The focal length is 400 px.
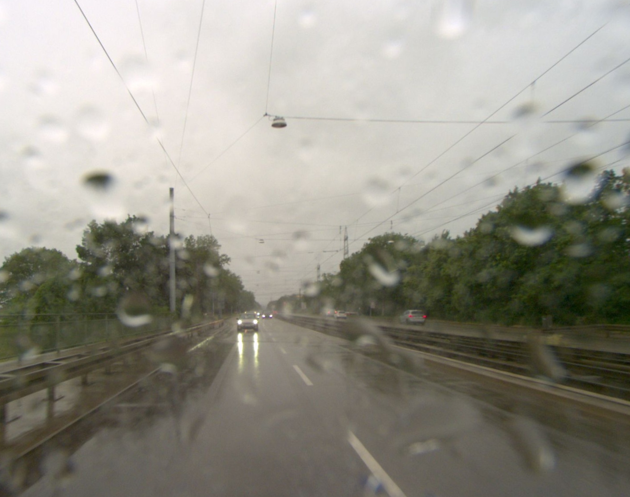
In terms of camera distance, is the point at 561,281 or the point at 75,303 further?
the point at 561,281

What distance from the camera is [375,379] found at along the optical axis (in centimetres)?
862

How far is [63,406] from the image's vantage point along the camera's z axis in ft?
19.1

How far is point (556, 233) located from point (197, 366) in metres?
36.7

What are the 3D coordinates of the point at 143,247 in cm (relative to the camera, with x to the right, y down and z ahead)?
(-1663, -11, 3697)

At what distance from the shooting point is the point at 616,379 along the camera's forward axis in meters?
8.59

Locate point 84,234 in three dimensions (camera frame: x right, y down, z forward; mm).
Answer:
(-21079, -1332, 34419)

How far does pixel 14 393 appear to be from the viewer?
14.1 ft

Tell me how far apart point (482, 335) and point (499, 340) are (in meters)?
2.84

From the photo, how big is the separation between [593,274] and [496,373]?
25.3m

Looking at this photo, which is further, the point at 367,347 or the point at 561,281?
the point at 561,281

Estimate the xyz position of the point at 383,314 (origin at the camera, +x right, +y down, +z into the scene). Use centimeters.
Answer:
(1222, 1287, 7884)

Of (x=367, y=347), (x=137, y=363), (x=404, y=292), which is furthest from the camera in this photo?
(x=404, y=292)

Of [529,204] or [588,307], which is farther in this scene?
[529,204]

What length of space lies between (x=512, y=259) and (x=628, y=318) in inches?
458

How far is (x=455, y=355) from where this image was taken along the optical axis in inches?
466

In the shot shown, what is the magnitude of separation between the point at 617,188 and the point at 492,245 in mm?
11892

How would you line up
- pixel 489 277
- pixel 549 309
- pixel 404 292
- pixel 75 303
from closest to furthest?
pixel 75 303, pixel 549 309, pixel 489 277, pixel 404 292

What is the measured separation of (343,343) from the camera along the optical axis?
1704 centimetres

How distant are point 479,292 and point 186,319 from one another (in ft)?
98.3

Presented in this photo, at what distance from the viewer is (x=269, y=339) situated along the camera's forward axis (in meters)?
20.4

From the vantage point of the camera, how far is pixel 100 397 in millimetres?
6621

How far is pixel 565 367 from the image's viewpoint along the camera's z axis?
990 centimetres
